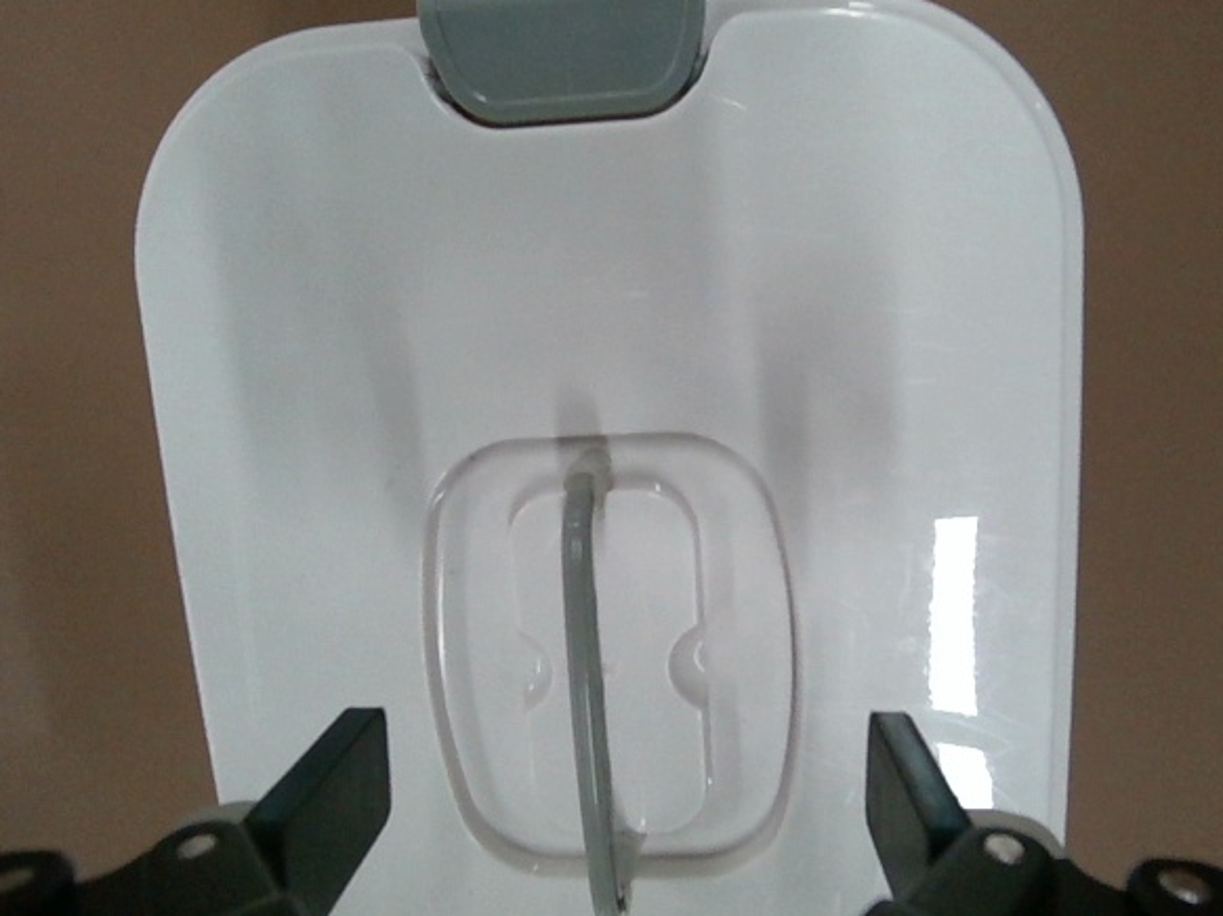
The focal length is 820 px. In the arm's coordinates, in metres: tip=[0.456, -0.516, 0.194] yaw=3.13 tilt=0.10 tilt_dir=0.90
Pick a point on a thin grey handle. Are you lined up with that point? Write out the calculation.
Thin grey handle: at (610, 847)
Where the gripper would land: (651, 655)
Offset right in the picture ≈ -0.011 m
Offset up in the picture ≈ -0.049 m
Picture right, in the arm's axes = (cos(yaw), sin(yaw)) = (cos(3.13), sin(3.13)) = (-1.000, 0.012)
Picture up, in the arm's axes = (-sin(yaw), cos(yaw)) = (-0.012, -1.000)
Move = offset right × picture right + offset up × picture up = -0.011 × (-1.000, 0.012) + (-0.049) × (-0.012, -1.000) = (0.012, 0.049) m
New position = tip + move = (0.456, -0.516) + (0.012, 0.049) = (0.468, -0.467) m
Length of the move = √(0.012² + 0.049²) = 0.050 m
Lined up (within 0.02 m)? 0.050 ≥ 0.02, so no
